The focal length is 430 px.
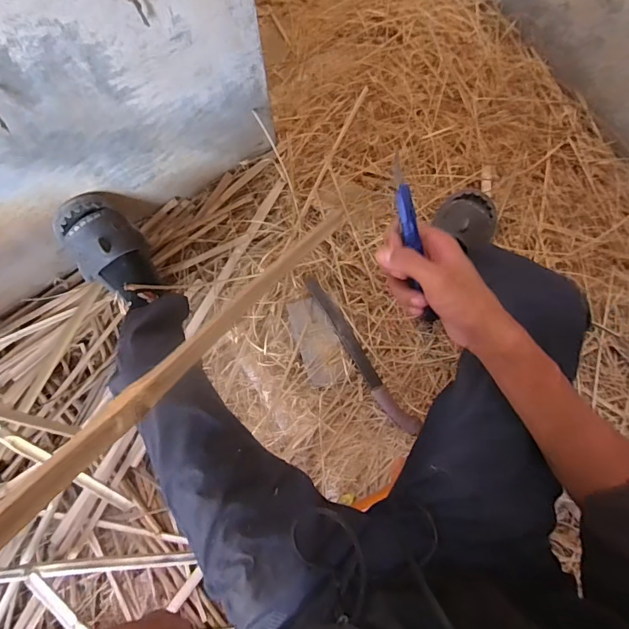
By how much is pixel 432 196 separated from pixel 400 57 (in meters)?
0.405

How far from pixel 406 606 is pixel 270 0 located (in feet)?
4.646

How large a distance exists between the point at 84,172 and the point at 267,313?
17.57 inches

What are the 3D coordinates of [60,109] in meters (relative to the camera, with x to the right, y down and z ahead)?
(-0.392, -0.317, 0.667)

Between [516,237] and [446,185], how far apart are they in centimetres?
19.7

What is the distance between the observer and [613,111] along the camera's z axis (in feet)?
3.203

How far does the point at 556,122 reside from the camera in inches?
40.31

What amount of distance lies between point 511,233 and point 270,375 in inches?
24.31

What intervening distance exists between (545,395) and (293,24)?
1213 millimetres

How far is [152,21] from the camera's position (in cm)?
63.5

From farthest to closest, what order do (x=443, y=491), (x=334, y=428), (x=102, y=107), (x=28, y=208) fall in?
(x=334, y=428) > (x=28, y=208) > (x=102, y=107) > (x=443, y=491)

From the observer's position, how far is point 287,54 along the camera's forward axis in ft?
3.761

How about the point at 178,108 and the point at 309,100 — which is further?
the point at 309,100

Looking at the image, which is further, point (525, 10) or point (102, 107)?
point (525, 10)

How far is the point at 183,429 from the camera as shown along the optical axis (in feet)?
1.651

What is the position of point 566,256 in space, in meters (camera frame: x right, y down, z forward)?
(0.541, -0.124, 0.926)

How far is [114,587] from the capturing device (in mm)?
860

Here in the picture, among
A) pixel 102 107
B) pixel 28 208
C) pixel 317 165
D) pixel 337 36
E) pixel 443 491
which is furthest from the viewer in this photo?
pixel 337 36

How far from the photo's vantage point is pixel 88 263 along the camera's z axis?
0.887 meters

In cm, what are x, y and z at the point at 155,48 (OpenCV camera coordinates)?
(-24.8, -41.5, 67.4)

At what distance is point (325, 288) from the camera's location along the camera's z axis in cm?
98.6

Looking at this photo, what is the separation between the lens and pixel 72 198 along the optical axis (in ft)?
2.696
